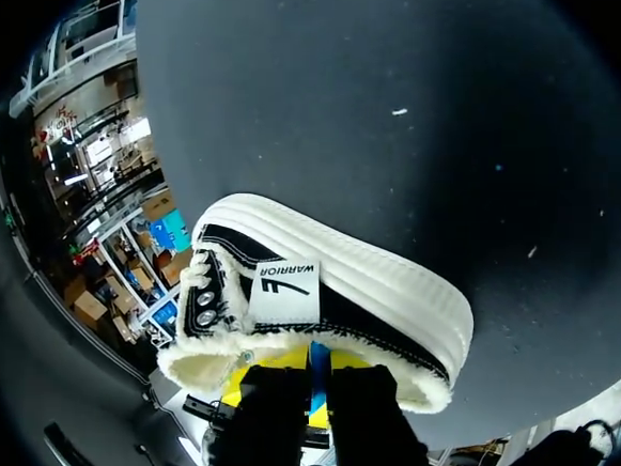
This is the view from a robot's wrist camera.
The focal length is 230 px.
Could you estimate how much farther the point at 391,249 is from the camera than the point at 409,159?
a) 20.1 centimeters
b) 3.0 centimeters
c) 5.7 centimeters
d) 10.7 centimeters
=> b)
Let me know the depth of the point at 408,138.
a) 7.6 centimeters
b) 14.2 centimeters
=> a)
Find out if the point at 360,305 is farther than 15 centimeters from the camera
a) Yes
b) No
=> b)
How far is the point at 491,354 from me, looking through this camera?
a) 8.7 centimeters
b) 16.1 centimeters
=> a)
